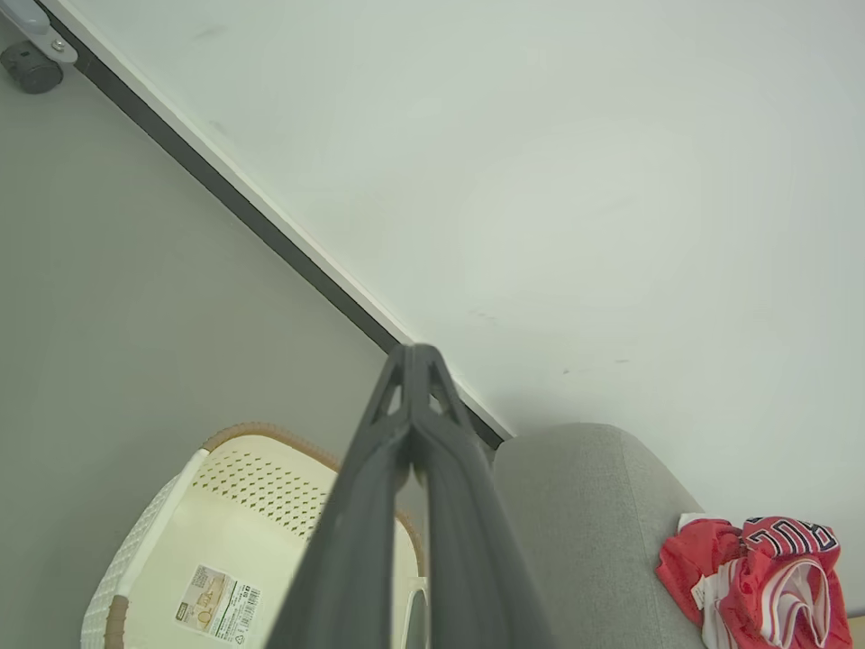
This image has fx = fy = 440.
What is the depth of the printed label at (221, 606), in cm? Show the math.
True size: about 8.1 cm
Endpoints: (184, 592), (253, 618)
Size in the image = sqrt((253 - 184)^2 + (618 - 592)^2) = 74 px
Distance = focal length * true size / size in the image = 440 * 8.1 / 74 = 48.2 cm
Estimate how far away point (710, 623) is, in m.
0.48
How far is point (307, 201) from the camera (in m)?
0.67
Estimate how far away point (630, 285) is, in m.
0.67
